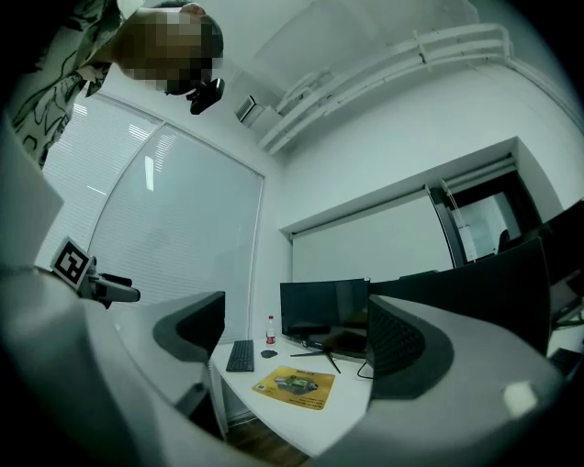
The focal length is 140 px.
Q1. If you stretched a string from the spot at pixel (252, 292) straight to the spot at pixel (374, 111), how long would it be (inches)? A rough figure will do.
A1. 80in.

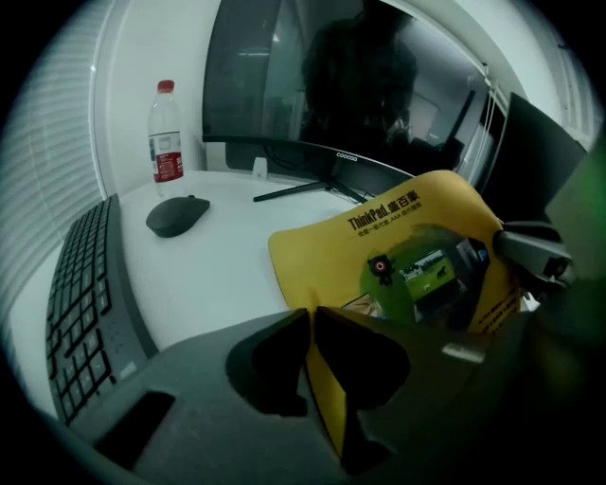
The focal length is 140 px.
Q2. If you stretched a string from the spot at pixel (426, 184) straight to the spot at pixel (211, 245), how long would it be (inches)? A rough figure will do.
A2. 11in.

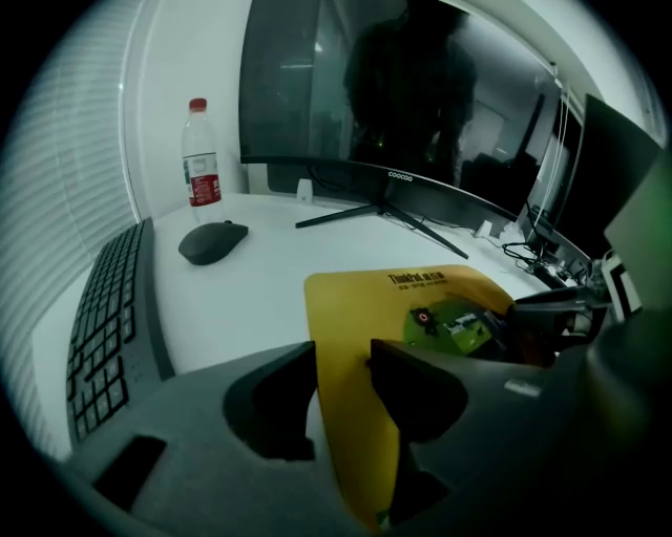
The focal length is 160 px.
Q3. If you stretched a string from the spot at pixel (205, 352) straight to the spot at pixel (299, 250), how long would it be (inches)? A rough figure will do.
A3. 6in.

